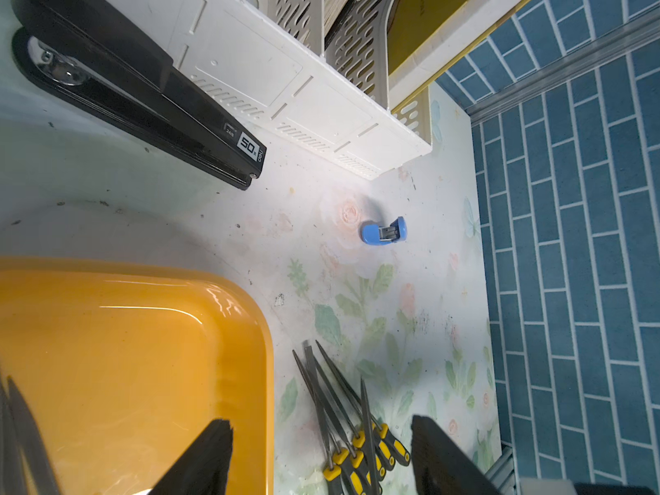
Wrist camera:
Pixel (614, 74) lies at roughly 565 mm from the camera.
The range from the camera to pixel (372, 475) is 289 mm.
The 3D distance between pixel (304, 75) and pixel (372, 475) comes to 367 mm.
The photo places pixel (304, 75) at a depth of 220 mm.
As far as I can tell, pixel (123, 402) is 167 mm from the camera.
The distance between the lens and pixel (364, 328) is 335 mm.
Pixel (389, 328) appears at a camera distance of 370 mm.
